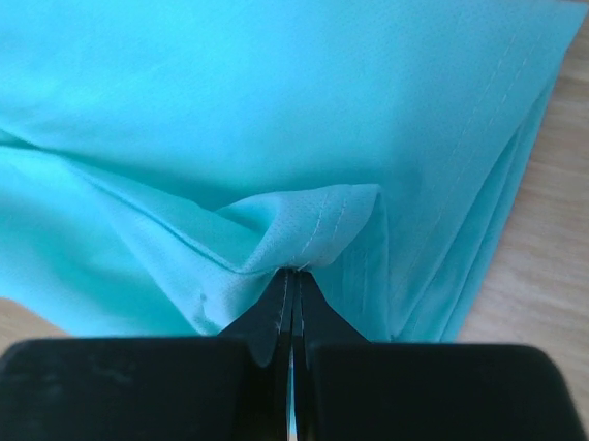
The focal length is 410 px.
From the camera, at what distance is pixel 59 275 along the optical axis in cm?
19.7

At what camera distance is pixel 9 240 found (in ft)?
0.67

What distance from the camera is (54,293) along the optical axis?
0.20 meters

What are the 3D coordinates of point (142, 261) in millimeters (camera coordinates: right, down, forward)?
(-67, 18, 178)

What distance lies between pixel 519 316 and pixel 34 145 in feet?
0.76

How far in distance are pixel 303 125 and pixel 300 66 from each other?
22 mm

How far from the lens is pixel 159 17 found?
0.548ft

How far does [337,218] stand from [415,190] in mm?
32

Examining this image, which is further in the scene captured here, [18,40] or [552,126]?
[18,40]

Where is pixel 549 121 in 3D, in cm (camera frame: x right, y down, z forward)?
(8.3, -3.2, 13.0)

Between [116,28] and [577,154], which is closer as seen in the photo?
[577,154]

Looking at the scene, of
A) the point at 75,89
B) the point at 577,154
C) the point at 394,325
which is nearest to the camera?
the point at 577,154

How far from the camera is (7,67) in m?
0.20

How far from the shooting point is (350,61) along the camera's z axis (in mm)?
146

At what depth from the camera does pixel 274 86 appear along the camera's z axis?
0.16 meters

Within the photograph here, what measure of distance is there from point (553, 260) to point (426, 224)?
0.04 metres

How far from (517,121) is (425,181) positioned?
0.04m

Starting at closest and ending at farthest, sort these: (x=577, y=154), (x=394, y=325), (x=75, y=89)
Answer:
1. (x=577, y=154)
2. (x=394, y=325)
3. (x=75, y=89)

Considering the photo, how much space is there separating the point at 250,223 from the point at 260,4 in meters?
0.08

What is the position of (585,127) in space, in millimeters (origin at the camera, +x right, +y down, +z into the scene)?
(93, -30, 127)

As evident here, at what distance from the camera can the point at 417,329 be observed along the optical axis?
0.16 meters

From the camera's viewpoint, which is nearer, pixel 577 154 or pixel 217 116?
pixel 577 154

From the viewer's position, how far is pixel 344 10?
0.14 m
